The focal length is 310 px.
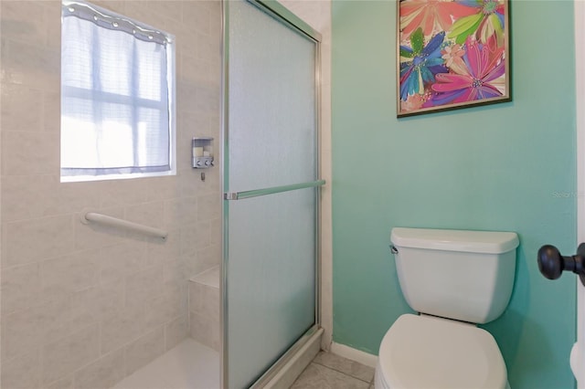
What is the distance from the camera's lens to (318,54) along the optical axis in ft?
5.68

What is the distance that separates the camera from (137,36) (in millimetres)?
1724

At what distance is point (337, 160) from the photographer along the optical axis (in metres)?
1.71

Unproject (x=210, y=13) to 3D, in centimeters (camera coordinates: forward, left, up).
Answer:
(214, 56, 124)

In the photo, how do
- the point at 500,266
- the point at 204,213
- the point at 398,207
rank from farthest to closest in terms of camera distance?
the point at 204,213, the point at 398,207, the point at 500,266

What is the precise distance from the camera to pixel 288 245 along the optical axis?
1543 mm

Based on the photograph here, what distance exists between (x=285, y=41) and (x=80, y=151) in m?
1.11

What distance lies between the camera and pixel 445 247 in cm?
123

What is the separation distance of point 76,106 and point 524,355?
7.38 feet

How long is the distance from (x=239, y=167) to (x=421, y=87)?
0.92 meters

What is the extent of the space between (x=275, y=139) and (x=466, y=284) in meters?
0.98

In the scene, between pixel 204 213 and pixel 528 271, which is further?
pixel 204 213

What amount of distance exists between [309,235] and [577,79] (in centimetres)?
128

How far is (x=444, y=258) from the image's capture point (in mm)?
1248

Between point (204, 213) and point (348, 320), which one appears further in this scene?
point (204, 213)

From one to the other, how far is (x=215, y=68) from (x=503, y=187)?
6.15 feet

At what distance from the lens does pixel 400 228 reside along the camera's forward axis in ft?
4.82

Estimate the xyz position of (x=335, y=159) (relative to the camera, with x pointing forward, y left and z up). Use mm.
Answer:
(1719, -232, 192)

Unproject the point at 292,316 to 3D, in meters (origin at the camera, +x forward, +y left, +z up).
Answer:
(1.59, 0.00, -0.62)

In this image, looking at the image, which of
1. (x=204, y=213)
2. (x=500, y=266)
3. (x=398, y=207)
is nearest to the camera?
(x=500, y=266)

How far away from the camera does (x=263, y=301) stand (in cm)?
138

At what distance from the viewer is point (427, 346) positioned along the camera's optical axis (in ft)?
3.40
